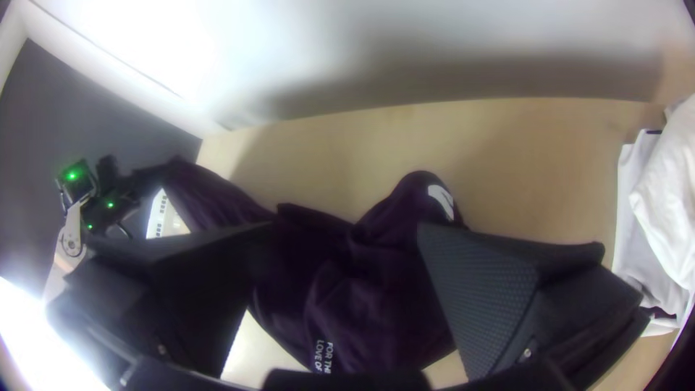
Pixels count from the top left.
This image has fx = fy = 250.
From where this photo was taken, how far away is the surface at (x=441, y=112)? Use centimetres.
30.5 centimetres.
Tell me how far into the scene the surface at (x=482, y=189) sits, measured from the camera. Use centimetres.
24.8 centimetres.
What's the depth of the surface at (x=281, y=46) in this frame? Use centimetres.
51.0 centimetres.
